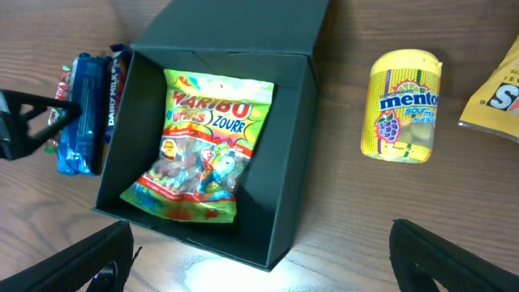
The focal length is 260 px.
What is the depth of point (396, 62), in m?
0.222
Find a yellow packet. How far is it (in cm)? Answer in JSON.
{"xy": [491, 113], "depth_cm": 22.4}
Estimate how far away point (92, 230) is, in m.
0.372
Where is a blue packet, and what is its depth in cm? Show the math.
Location: (79, 133)
Edge pixels: (74, 174), (91, 57)
Size in the image = sqrt((91 - 74)**2 + (174 - 57)**2) = 118 px
Real size ~ 17.0 cm
Distance from the camera = focal length * real size / size in the image = 260 * 17.0 / 118 = 37.5 cm
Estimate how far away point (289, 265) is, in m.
0.277
